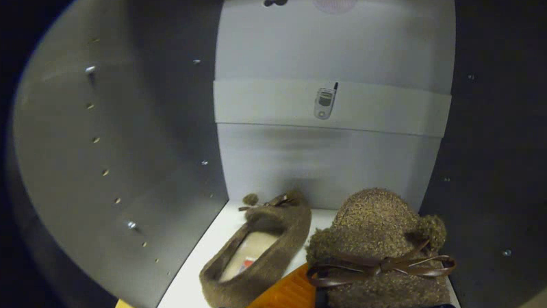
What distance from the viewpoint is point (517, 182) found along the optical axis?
0.316 ft

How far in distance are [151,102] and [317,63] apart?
210 mm

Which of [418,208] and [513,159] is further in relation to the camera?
[418,208]

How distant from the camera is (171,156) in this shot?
0.834 feet

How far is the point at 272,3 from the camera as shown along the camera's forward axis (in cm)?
25.8

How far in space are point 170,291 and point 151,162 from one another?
175mm

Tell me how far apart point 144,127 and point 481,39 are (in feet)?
1.24

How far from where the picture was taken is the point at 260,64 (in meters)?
0.29

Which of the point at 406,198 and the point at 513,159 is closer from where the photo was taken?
the point at 513,159

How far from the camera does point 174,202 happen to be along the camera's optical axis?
0.26 metres

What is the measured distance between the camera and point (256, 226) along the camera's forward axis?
0.27 metres

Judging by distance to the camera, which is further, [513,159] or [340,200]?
[340,200]

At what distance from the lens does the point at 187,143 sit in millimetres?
284

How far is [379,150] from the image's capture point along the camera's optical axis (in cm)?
28.9

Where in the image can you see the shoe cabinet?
(118, 133)

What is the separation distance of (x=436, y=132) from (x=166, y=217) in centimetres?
37.5

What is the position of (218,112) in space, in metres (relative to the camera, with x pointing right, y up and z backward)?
(-0.087, 0.072, -0.338)

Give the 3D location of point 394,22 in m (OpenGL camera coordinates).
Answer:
(0.143, 0.207, -0.219)
